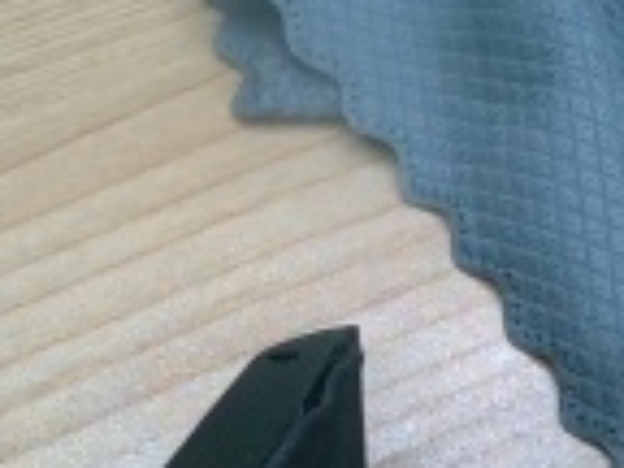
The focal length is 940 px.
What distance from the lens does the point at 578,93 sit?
5.07 inches

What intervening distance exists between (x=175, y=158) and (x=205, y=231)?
1.5 centimetres

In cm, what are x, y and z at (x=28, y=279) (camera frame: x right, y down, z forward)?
(-3.6, 0.6, 13.4)

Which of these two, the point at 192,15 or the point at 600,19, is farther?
the point at 192,15

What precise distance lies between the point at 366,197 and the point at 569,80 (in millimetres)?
33

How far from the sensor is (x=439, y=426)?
11.1 cm

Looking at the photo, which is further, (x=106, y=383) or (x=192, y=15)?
(x=192, y=15)

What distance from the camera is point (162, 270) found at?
0.131 m

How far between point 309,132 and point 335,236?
2.0 centimetres

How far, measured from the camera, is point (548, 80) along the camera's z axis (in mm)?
132

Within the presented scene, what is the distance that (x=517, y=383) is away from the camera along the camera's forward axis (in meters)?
0.112

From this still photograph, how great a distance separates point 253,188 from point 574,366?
52mm

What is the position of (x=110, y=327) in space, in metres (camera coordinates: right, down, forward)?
(-0.025, 0.012, 0.127)

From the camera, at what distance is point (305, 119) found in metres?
0.145

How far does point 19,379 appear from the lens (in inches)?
4.90

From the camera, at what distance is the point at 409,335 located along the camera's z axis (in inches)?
4.68

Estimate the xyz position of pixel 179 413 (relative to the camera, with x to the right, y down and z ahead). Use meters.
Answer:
(-0.015, 0.022, 0.118)

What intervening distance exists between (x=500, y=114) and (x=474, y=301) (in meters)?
0.029

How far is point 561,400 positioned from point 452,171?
0.125 feet

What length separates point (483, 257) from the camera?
0.124 metres

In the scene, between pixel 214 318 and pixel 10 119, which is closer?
pixel 214 318
